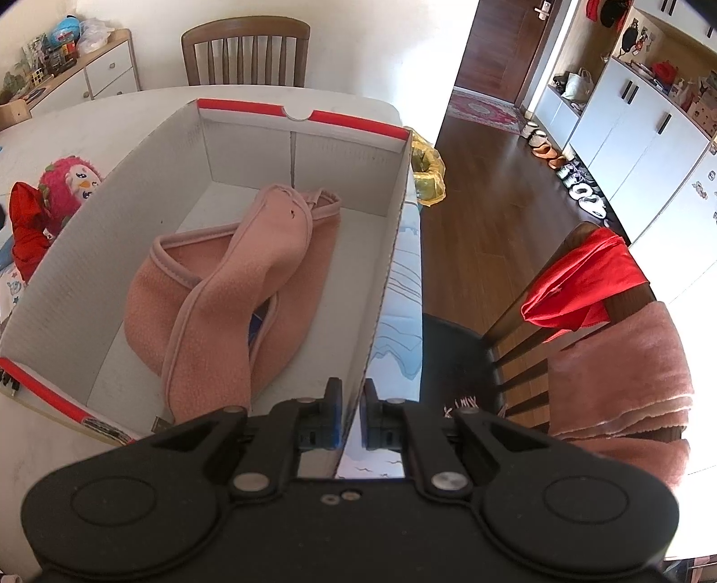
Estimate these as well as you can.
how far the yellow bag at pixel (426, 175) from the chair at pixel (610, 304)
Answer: Around 95.5 cm.
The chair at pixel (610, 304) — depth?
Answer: It's about 36.8 cm away.
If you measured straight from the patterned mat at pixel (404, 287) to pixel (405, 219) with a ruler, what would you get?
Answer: About 8.4 cm, straight-line.
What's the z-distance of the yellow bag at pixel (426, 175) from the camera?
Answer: About 120.4 cm from the camera.
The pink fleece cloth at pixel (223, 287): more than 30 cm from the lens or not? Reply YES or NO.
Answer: NO
